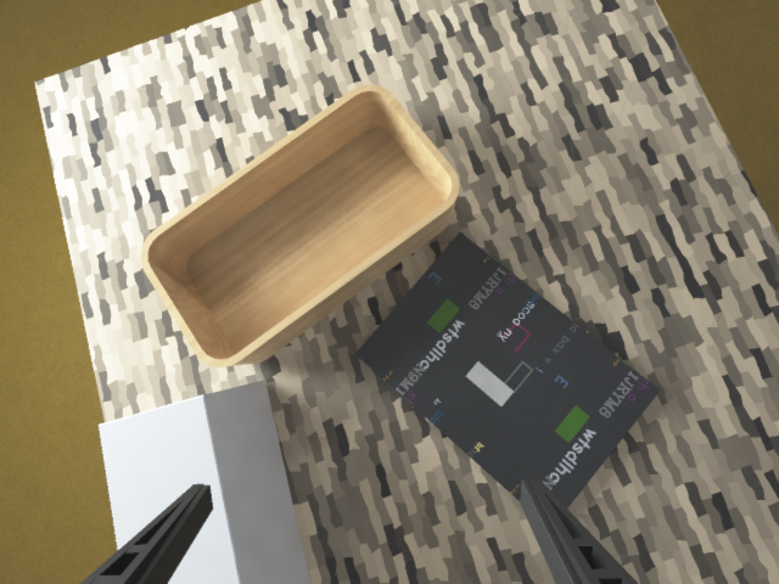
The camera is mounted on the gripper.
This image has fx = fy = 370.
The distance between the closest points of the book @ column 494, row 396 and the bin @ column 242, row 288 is 0.015 m.
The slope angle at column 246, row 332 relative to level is 0 deg.
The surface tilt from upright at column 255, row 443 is 0 deg.
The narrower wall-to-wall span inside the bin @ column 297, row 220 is 0.130 m.
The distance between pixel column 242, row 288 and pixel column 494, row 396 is 0.270 m.
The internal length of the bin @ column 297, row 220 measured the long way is 0.259 m.
